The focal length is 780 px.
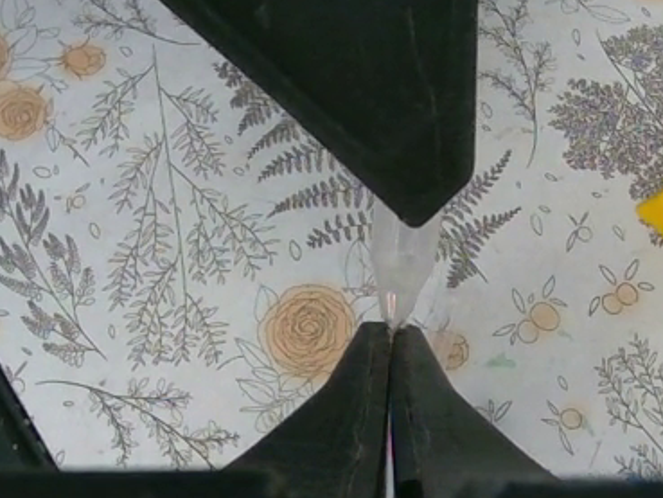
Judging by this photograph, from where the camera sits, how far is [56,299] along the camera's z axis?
1.131 ft

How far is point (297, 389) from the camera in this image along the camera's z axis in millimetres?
323

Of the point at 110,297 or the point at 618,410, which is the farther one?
the point at 110,297

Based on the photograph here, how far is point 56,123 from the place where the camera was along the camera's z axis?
373 millimetres

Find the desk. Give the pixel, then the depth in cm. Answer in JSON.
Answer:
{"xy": [164, 222], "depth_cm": 35.2}

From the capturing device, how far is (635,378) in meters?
0.310

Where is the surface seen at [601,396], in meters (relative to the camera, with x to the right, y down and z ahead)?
(0.110, 0.060, 0.310)

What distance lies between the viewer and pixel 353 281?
0.336 meters

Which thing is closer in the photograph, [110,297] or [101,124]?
[110,297]

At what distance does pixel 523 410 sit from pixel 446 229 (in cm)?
8.4

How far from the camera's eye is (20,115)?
37.6 cm

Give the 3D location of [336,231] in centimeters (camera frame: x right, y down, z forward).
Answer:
(0.3, -0.8, 34.3)

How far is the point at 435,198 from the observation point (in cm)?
10.9

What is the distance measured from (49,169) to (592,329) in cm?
25.2

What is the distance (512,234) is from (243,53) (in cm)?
25.6

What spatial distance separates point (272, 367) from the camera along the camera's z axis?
0.326m

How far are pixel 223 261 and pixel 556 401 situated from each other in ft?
0.502

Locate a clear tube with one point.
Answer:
(403, 265)
